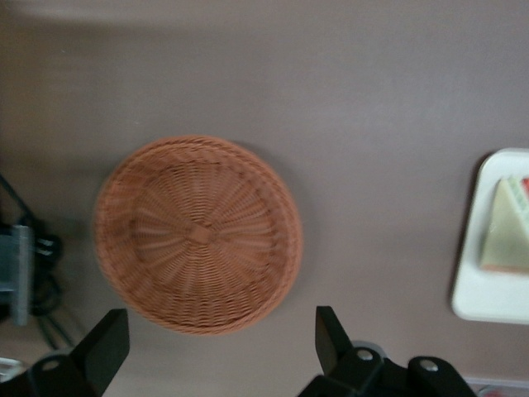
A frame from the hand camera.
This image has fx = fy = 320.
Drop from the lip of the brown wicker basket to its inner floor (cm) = 4.1 centimetres
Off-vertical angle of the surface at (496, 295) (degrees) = 90 degrees
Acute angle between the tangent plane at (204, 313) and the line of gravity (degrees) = 45 degrees
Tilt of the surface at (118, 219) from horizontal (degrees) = 57 degrees
